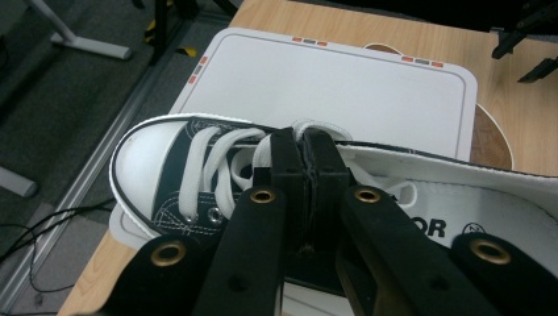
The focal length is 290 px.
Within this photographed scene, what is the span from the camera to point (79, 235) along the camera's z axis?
3.645 feet

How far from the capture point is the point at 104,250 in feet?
1.30

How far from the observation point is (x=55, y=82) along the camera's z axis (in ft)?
4.78

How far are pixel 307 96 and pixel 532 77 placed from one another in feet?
1.10

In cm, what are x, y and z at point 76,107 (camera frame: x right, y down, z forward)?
(-98.2, -24.8, 137.6)

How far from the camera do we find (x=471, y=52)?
47.8 centimetres

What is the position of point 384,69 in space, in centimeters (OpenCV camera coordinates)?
(9.9, -8.3, 26.6)

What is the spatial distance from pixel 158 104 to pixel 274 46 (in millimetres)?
1197

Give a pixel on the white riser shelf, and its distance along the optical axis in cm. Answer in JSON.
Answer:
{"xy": [369, 92], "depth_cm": 25.8}

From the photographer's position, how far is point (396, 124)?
24.2 cm

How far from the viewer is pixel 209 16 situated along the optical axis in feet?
5.14

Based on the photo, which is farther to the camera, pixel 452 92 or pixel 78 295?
pixel 78 295

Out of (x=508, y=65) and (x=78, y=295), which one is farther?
(x=508, y=65)

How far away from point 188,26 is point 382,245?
1.74 meters

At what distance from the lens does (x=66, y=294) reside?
40.44 inches

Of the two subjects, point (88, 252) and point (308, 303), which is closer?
point (308, 303)

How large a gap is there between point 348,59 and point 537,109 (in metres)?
0.35

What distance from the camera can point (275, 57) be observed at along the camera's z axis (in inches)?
11.35
